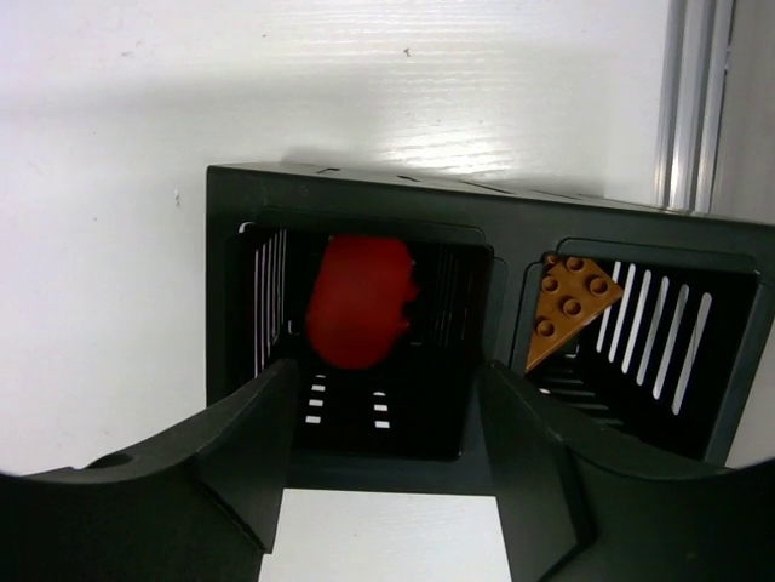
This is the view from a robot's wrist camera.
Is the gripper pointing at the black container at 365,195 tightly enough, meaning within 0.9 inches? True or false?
False
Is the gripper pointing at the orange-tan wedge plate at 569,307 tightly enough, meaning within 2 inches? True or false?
False
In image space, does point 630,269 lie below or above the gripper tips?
Above
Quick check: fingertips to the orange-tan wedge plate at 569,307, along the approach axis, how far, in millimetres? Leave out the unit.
66
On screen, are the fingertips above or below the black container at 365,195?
Below
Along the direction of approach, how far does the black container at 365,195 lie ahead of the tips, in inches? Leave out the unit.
1.3
